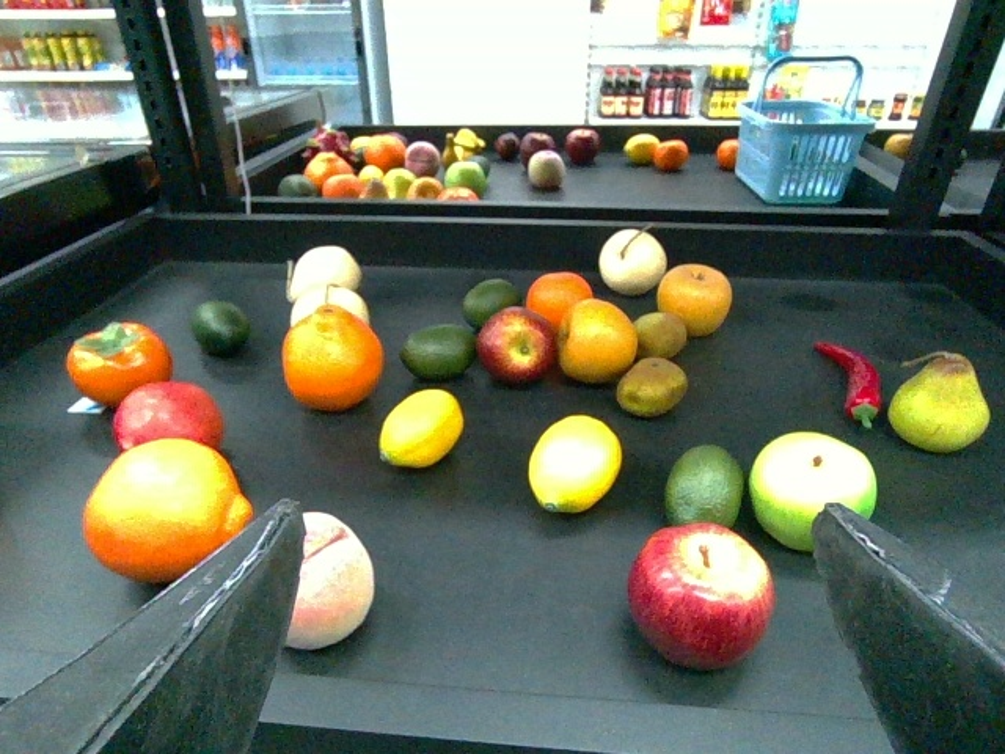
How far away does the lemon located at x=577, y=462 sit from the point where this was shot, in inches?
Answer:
In camera coordinates, the lemon located at x=577, y=462 has a depth of 19.1in.
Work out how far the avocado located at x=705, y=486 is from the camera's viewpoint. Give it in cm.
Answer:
Looking through the camera, the avocado located at x=705, y=486 is about 45.8cm away.
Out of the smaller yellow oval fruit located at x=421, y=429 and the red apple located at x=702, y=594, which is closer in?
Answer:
Looking at the smaller yellow oval fruit located at x=421, y=429 and the red apple located at x=702, y=594, what sits nearer the lens is the red apple.
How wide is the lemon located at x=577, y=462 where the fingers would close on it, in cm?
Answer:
The width across the lemon located at x=577, y=462 works out to 8.7cm.
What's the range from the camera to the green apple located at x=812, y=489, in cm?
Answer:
The distance between the lens and the green apple located at x=812, y=489 is 43.2cm.
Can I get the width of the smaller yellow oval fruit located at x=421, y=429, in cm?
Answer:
The physical width of the smaller yellow oval fruit located at x=421, y=429 comes out to 8.2cm.
